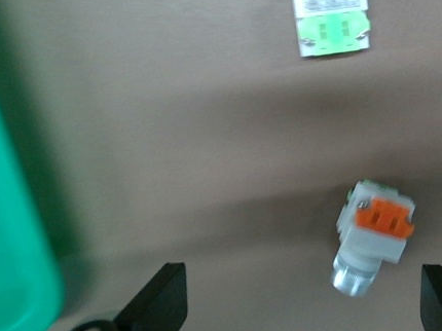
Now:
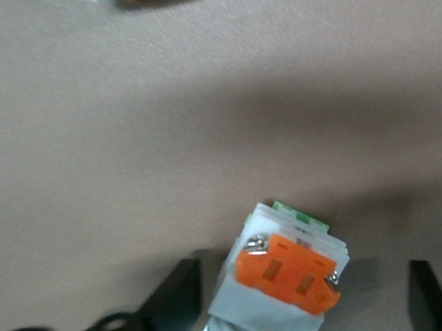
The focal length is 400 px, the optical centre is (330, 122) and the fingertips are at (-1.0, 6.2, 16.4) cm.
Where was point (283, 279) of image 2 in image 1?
[381, 222]
